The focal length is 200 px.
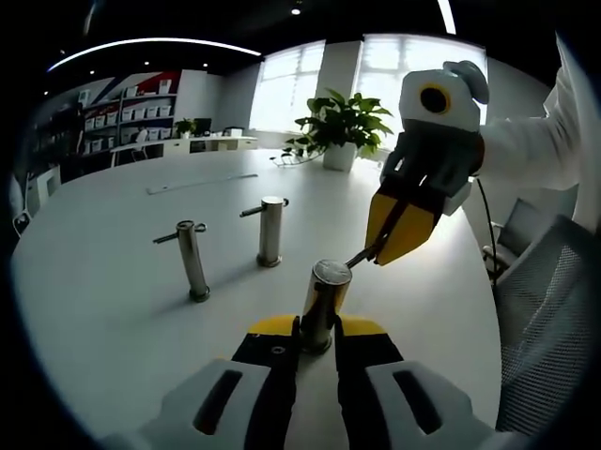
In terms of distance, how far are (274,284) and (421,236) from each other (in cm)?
12.4

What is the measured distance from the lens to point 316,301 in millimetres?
93

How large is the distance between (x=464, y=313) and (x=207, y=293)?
0.823ft

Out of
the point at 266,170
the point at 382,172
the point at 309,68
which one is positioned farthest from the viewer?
the point at 309,68

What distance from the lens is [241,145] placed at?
2.98m

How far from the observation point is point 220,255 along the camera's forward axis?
7.41 inches

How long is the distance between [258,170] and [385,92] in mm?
2381

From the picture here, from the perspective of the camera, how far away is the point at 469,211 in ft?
5.71

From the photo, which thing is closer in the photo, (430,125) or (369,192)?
(430,125)

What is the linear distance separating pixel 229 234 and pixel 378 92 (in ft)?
8.93

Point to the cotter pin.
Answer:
[358, 256]

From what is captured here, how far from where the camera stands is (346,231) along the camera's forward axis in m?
0.29

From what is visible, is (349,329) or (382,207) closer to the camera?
(349,329)

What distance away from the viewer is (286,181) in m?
0.50

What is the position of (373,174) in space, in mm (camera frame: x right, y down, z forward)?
(295, -263, 919)

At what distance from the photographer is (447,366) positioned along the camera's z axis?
10.0 cm

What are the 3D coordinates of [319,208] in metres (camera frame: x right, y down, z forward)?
(0.012, -0.036, 0.356)

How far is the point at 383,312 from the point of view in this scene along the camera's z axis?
15.4 cm
